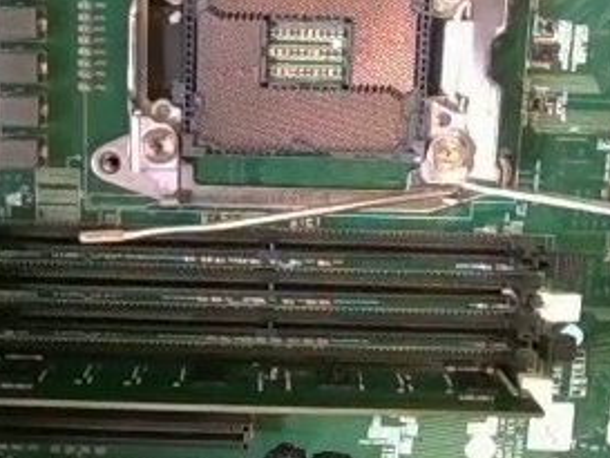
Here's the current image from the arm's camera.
Operator: Estimate the distance between the camera and the empty processor socket located at x=311, y=52.
[A] 21.1 cm
[B] 5.0 cm
[C] 8.1 cm
[D] 13.1 cm
Robot: A
Operator: Estimate how far from the lens the spot at pixel x=380, y=179 is.
[A] 21.8 cm
[B] 41.7 cm
[C] 6.0 cm
[D] 11.4 cm
Robot: A
Operator: Roughly how far is the ram located at x=246, y=383 from the spot at pixel x=532, y=54 in the actual scene?
[A] 2.6 cm
[B] 10.5 cm
[C] 5.2 cm
Robot: B
Operator: Tell me the distance from the viewpoint to the ram located at x=246, y=383.
[A] 20.9 cm
[B] 13.3 cm
Robot: A
Operator: The spot at pixel x=83, y=374 is how far from the camera?
[A] 13.9 cm
[B] 20.7 cm
Robot: B
Operator: So how far away from us is the spot at pixel x=555, y=135 in this picture?
[A] 22.0 cm
[B] 10.2 cm
[C] 4.8 cm
[D] 47.2 cm
Robot: A
Operator: Depth estimate for the spot at pixel x=532, y=54, please.
[A] 13.8 cm
[B] 21.6 cm
Robot: B
Operator: distance camera the spot at pixel x=331, y=179
[A] 11.6 cm
[B] 21.8 cm
Robot: B
